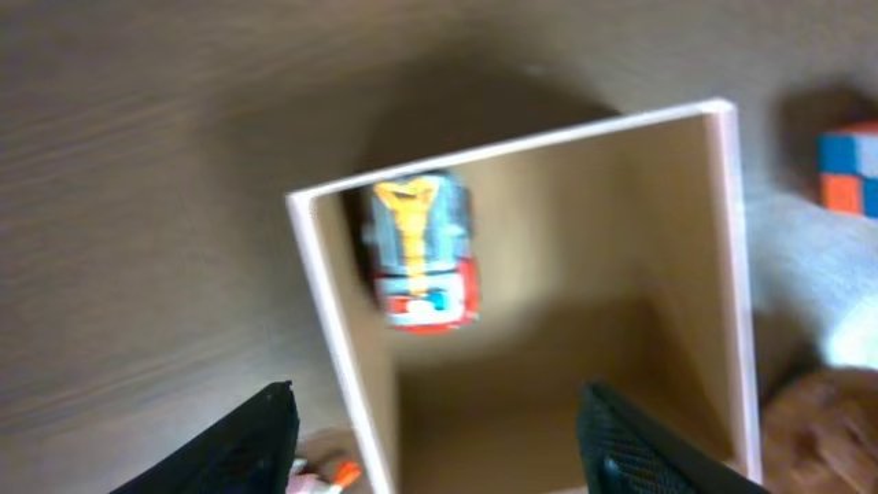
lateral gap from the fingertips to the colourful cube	24.3 cm to the right
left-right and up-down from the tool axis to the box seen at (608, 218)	11.1 cm to the right / 3.9 cm down
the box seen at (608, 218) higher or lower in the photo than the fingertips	higher
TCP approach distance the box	20.1 cm
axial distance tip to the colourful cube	19.3 cm
